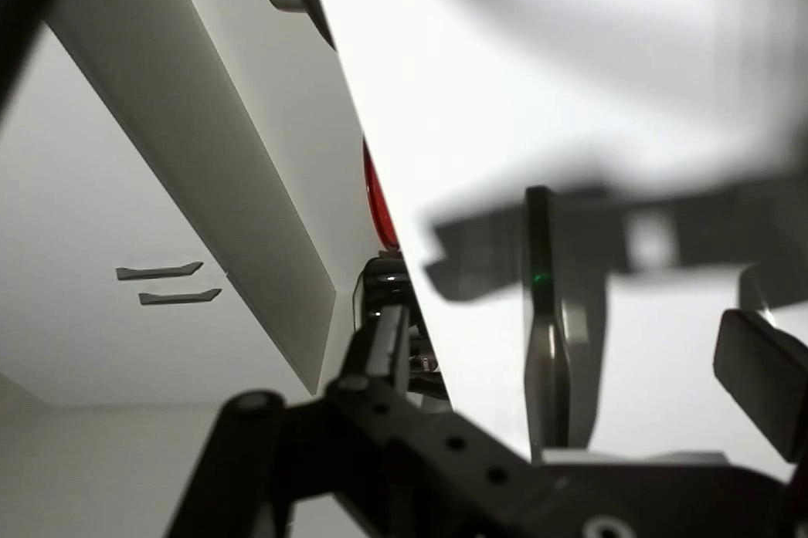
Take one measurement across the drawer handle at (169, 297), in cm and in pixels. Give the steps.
Actual size ≈ 15.5 cm
Edges: (139, 299), (218, 294)
Size in pixels = sqrt((218 - 139)^2 + (299 - 294)^2) = 79 px
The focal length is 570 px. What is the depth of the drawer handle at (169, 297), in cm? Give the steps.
Distance = focal length * actual size / size in pixels = 570 * 15.5 / 79 = 111.8 cm
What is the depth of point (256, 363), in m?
1.300
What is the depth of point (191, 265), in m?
1.020
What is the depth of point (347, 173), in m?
1.208
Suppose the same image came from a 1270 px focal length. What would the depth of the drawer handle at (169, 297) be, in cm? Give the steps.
Distance = focal length * actual size / size in pixels = 1270 * 15.5 / 79 = 249.2 cm
